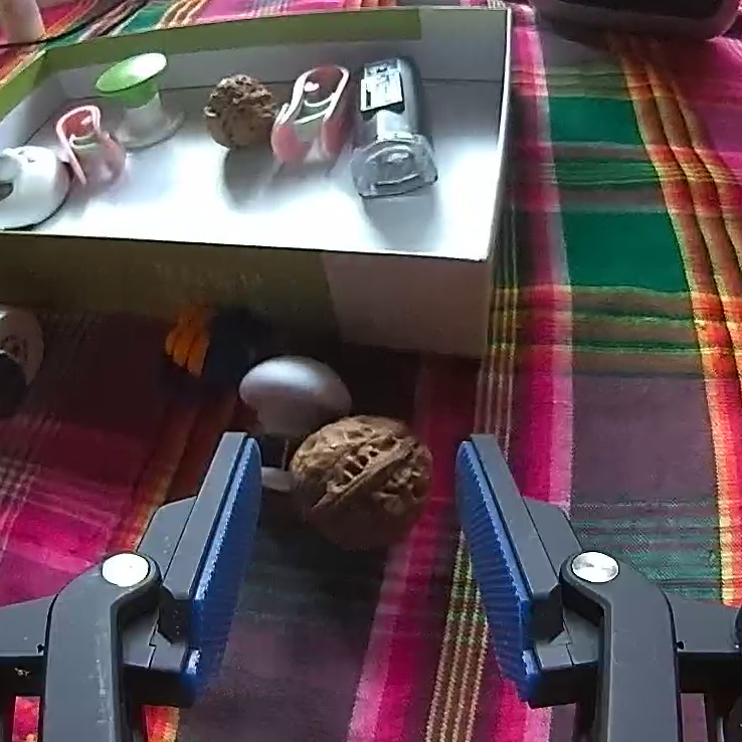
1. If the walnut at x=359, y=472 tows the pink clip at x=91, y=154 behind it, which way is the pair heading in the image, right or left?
right
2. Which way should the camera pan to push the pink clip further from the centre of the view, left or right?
right
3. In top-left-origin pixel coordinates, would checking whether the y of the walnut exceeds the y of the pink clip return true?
yes
